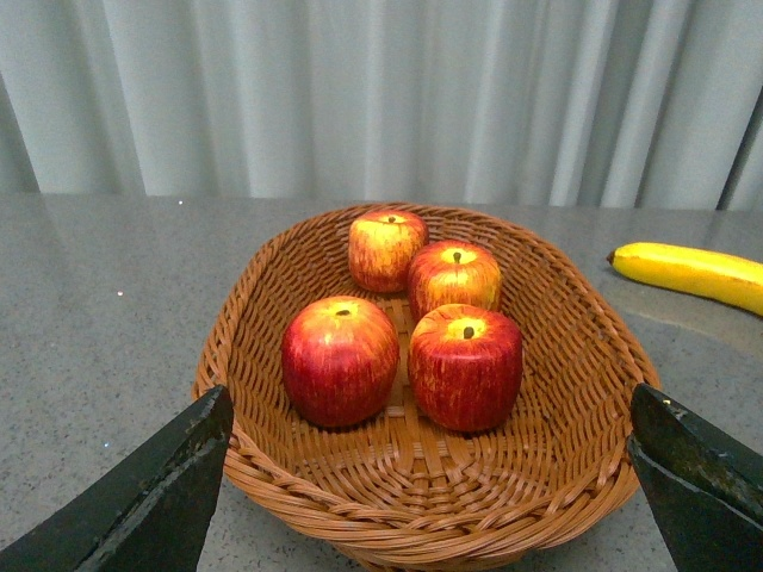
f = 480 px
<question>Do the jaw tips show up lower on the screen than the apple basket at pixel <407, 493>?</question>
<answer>No.</answer>
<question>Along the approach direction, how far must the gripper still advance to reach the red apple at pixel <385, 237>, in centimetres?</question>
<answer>Still 27.2 cm.</answer>
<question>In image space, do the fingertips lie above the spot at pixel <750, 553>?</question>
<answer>Yes.</answer>
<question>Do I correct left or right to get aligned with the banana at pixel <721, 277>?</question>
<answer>Right, as far as I can tell.</answer>
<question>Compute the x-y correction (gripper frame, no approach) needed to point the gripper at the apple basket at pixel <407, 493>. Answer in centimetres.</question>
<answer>Move the gripper 0.4 cm right and 13.6 cm down.</answer>
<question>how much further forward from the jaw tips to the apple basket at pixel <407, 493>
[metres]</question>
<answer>Still 0.078 m.</answer>
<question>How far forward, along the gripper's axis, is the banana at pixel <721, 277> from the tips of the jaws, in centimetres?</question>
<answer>Roughly 29.8 cm.</answer>
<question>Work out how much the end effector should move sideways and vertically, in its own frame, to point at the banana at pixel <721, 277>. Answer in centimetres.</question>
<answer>In the tool frame, pointing the fingers straight at the banana at pixel <721, 277> calls for a shift of 29.9 cm right and 13.1 cm down.</answer>
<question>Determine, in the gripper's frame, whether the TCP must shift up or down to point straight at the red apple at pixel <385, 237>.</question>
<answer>To aim directly at the red apple at pixel <385, 237>, the end effector must shift, in its own frame, down.</answer>
